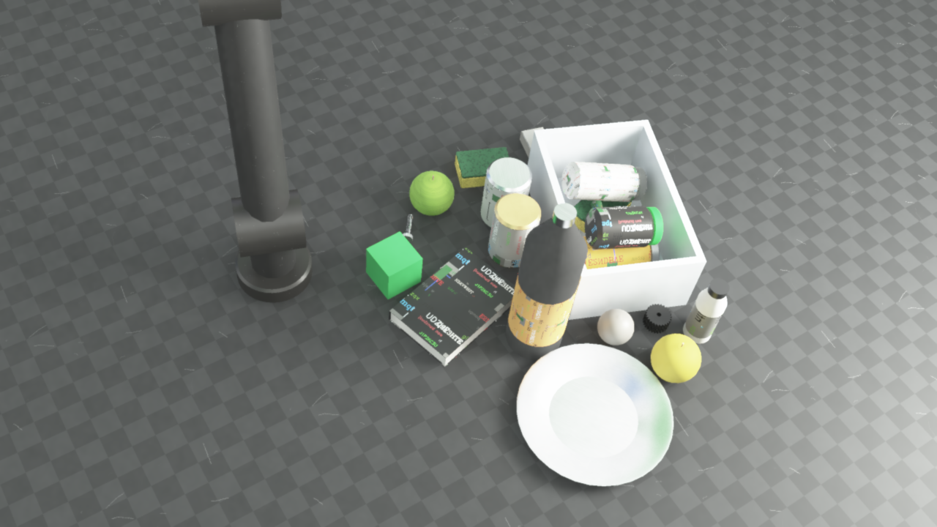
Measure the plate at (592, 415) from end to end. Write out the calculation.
True size ~ 23.2 cm
Opposite edges: (517, 415), (672, 415)
Apparent size = 672 - 517 = 155 px
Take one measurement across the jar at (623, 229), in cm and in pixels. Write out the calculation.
True size ~ 6.3 cm
Opposite edges: (623, 206), (624, 247)
Apparent size = sqrt((624 - 623)**2 + (247 - 206)**2) = 41 px
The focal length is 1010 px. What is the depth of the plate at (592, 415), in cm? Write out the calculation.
Depth = focal length * true size / apparent size = 1010 * 23.2 / 155 = 151.2 cm
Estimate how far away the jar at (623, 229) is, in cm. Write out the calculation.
Depth = focal length * true size / apparent size = 1010 * 6.3 / 41 = 155.2 cm
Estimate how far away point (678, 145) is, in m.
1.847
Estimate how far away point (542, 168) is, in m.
1.648
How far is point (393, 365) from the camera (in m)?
1.525
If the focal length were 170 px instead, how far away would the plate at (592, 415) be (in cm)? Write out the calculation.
Depth = focal length * true size / apparent size = 170 * 23.2 / 155 = 25.4 cm
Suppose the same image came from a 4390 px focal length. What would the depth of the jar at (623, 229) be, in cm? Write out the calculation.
Depth = focal length * true size / apparent size = 4390 * 6.3 / 41 = 674.6 cm
